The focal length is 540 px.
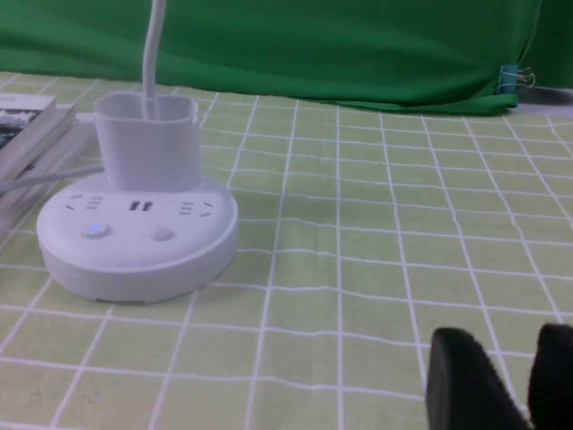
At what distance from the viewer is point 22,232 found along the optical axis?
404 mm

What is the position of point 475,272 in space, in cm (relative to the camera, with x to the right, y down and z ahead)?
(13.8, 4.2, 39.0)

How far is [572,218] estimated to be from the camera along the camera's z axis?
45.9 centimetres

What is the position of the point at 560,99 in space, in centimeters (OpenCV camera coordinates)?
(36.6, -15.5, 71.8)

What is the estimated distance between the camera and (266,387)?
29.6 cm

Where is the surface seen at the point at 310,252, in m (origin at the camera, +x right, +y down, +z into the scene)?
(0.018, 0.028, 0.400)

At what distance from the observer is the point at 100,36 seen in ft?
2.102

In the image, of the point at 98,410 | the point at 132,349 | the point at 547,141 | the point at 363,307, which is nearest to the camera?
the point at 98,410

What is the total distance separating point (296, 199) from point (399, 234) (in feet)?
0.303

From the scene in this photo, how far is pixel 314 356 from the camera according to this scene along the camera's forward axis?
0.316 metres

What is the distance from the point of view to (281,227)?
1.392 ft

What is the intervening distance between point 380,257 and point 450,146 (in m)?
0.223

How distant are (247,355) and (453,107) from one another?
1.460ft

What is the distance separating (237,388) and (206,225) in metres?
0.118

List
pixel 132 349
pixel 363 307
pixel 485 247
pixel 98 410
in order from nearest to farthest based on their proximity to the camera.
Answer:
pixel 98 410 → pixel 132 349 → pixel 363 307 → pixel 485 247

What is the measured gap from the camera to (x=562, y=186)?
50.7 centimetres

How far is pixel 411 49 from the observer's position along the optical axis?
61.0cm

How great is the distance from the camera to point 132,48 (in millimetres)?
644

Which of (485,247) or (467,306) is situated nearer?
(467,306)

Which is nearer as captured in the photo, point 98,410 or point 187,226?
point 98,410

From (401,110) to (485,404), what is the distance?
1.928ft

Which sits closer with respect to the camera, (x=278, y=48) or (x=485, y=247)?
(x=485, y=247)

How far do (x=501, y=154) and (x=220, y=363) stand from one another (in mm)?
388
